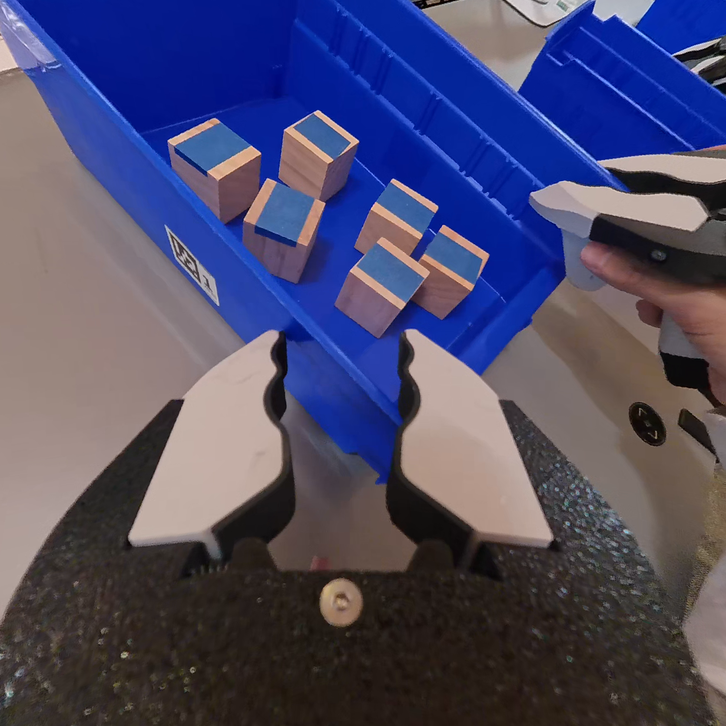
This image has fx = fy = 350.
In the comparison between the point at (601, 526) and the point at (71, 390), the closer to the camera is the point at (601, 526).
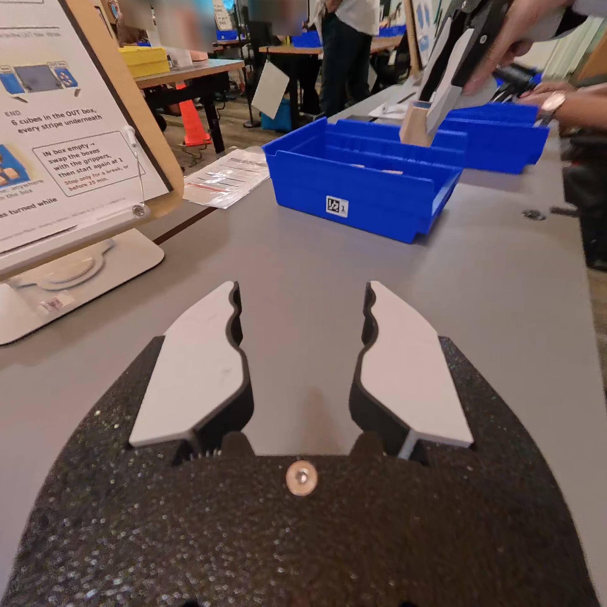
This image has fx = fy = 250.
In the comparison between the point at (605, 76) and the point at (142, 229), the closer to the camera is the point at (142, 229).
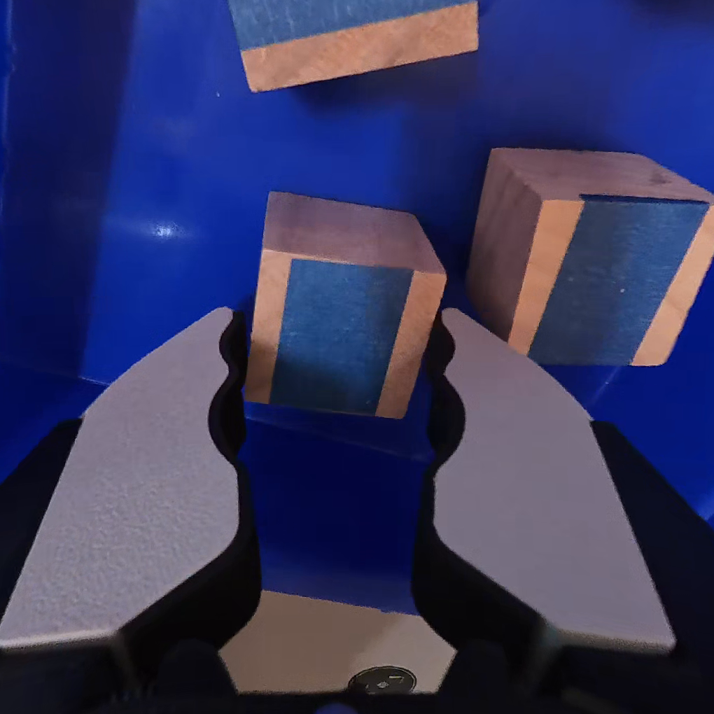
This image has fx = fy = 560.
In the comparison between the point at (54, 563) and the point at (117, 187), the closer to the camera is the point at (54, 563).
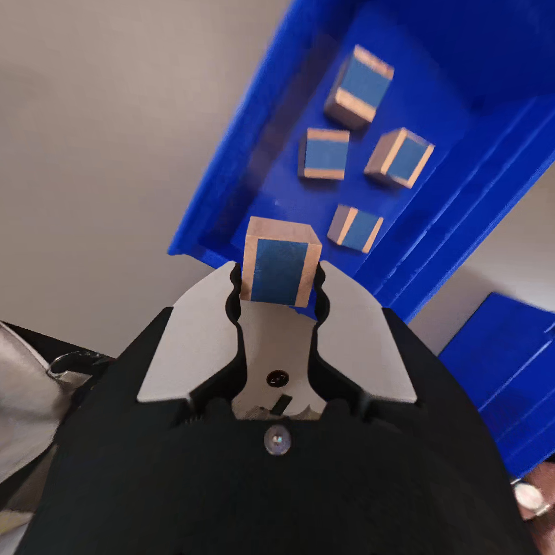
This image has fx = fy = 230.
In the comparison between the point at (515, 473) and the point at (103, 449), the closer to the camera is the point at (103, 449).
